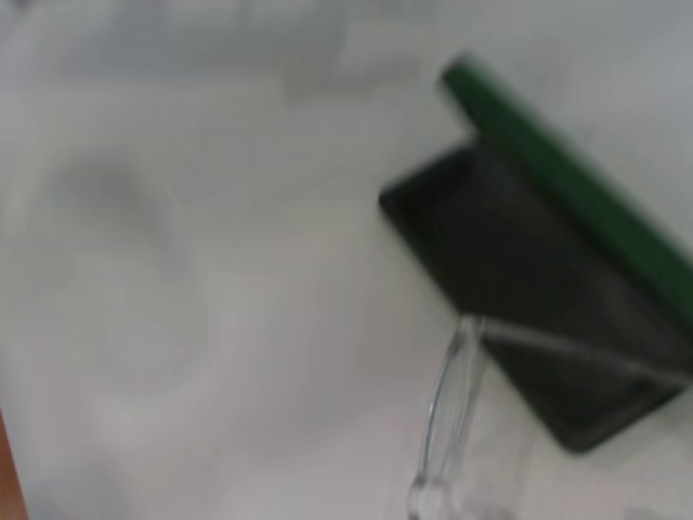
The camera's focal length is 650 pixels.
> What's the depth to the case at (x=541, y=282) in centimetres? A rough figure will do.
30 cm
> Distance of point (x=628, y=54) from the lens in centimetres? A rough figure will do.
36 cm
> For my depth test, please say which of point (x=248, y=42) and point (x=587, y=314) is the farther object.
Point (x=248, y=42)
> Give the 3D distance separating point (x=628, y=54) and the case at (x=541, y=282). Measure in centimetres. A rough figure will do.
15 cm
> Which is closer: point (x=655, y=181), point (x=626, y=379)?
Point (x=626, y=379)
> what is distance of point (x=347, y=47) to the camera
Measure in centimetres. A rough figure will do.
40 cm
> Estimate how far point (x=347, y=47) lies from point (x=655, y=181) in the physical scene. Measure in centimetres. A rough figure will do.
20 cm
